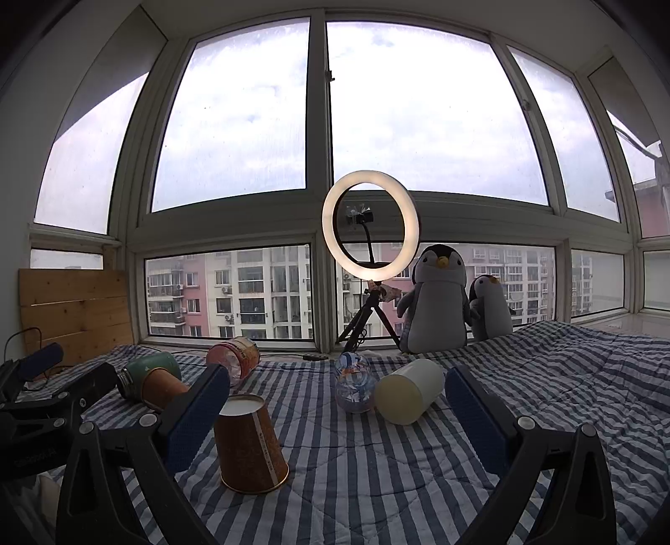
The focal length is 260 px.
Which of point (189, 372) and point (272, 500) is at the front, depth-wise? point (272, 500)
Where along the depth axis is point (261, 470), counting from the camera? 18.6 centimeters
Along the viewing direction, how far away is point (377, 274)? 57.7 centimeters
What's the distance from my viewpoint to point (309, 101)? 67.1 centimeters
what depth is point (301, 113) at 69.2 centimeters
